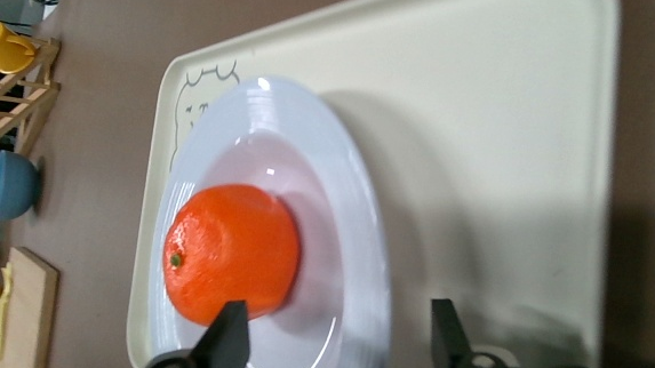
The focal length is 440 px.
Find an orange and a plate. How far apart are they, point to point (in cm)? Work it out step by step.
Orange: pixel (232, 245), depth ≈ 20.9 cm
Plate: pixel (268, 135), depth ≈ 23.5 cm
Difference across the image ≈ 5.4 cm
Depth difference = 23.5 − 20.9 = 2.6 cm
Distance = √(difference across the image² + depth difference²) = √(5.4² + 2.6²) = 6.0 cm
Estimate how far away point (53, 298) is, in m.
0.591
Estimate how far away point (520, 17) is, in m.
0.166
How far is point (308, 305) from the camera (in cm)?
22.2
